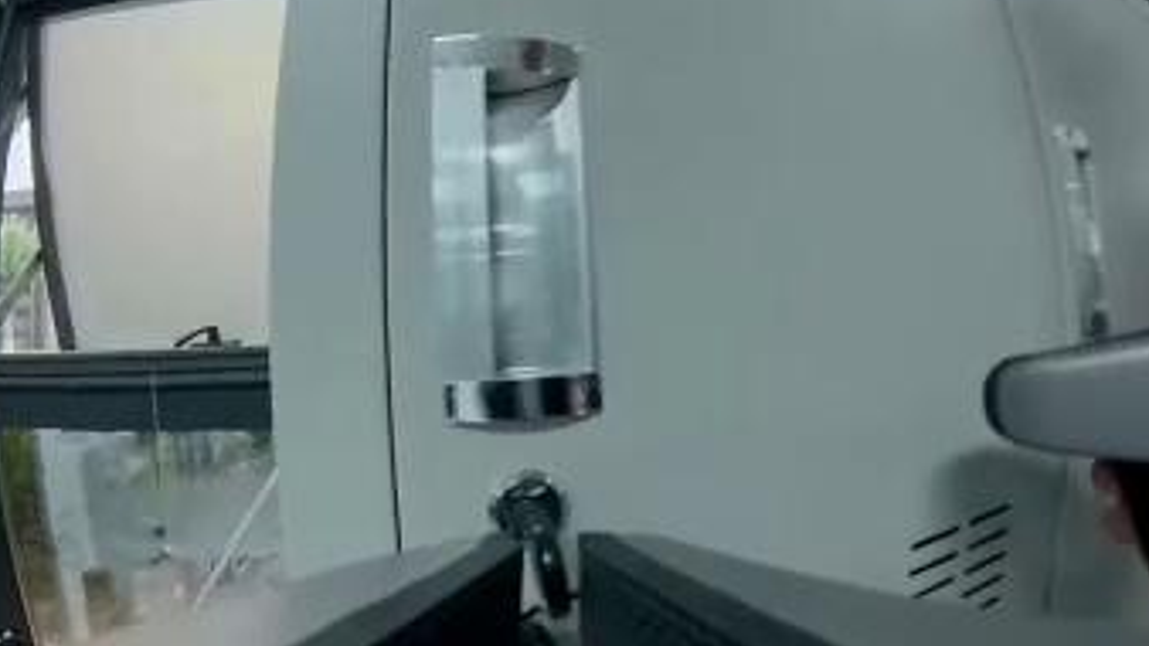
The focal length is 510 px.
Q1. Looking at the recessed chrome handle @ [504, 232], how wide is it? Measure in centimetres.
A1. 4.1 cm

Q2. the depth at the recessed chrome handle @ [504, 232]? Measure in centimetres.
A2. 13.4 cm

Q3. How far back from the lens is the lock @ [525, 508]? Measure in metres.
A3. 0.123 m

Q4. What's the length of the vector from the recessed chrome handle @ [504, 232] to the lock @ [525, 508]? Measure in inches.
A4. 2.8 in

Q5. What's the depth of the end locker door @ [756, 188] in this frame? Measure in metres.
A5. 0.150 m

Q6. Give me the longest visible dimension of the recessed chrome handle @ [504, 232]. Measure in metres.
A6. 0.106 m

